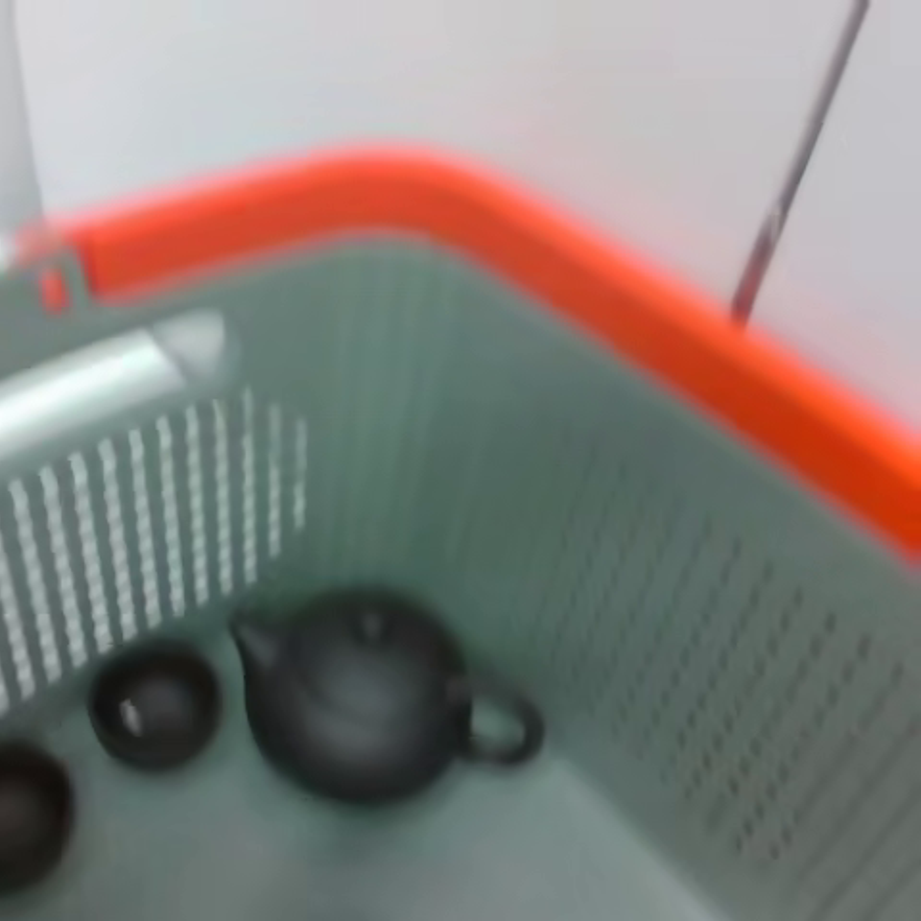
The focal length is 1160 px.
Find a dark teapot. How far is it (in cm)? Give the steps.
Location: (359, 695)
Edge pixels: (362, 589), (414, 793)
Size in pixels = √((414 - 362)² + (793 - 589)²) = 211 px
Real size ≈ 7.2 cm
Depth = focal length × real size / size in pixels = 1160 × 7.2 / 211 = 39.6 cm
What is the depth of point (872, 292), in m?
0.283
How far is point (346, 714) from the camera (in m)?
0.389
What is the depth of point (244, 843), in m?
0.405
